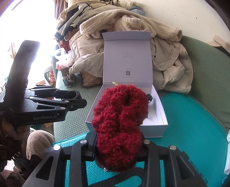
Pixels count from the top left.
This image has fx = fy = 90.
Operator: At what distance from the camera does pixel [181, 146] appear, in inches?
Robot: That's 7.3 in.
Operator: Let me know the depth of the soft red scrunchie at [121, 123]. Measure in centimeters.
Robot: 8.1 cm or so.
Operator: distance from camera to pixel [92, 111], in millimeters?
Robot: I'd say 279 mm.
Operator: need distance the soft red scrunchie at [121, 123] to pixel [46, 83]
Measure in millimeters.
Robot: Best guess: 1696 mm.
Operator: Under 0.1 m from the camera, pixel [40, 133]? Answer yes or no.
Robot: no
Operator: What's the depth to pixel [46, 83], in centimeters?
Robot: 125.1 cm from the camera.
